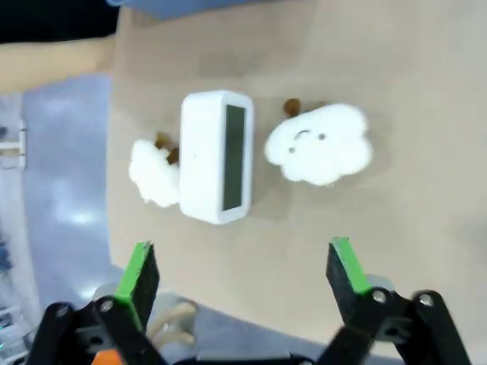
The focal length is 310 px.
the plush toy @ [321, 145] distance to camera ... 27 centimetres.
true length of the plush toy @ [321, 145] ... 10 centimetres.
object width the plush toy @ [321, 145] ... 7 centimetres.
